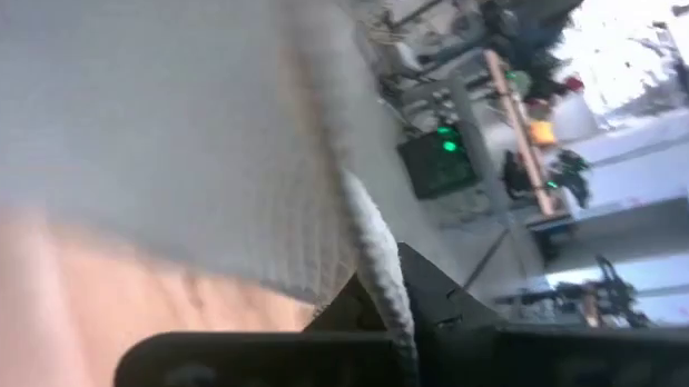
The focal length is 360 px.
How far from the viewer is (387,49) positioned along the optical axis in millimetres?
3092

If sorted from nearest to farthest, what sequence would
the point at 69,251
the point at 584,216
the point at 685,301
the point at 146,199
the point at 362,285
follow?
the point at 362,285, the point at 69,251, the point at 146,199, the point at 685,301, the point at 584,216

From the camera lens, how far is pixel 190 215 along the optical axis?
298 millimetres

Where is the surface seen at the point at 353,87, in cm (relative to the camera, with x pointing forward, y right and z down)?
(246.8, 6.3, -72.7)

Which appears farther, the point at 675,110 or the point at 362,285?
the point at 675,110

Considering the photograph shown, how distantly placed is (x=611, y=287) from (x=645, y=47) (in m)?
1.998

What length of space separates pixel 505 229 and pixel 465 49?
7.989 ft

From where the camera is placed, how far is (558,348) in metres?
0.034

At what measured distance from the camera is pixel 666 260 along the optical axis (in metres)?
3.251

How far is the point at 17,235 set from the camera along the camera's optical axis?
21.2 centimetres

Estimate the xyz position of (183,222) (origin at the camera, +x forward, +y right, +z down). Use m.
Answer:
(0.291, -0.130, 0.024)

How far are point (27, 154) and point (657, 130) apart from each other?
3826 mm

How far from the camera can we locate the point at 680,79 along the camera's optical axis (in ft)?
8.850

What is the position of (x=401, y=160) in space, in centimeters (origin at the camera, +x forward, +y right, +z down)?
(275.8, 43.6, -25.1)

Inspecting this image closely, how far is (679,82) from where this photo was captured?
270.8cm

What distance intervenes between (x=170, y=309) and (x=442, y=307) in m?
0.258

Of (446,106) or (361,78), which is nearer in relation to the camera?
(361,78)

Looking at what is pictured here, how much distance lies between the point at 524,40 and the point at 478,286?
2.078 metres

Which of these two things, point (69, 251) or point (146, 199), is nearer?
point (69, 251)

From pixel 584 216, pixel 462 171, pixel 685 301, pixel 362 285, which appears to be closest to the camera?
pixel 362 285

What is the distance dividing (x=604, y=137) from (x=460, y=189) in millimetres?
1495

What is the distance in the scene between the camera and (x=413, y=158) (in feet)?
8.954

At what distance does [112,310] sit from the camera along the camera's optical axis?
9.38 inches
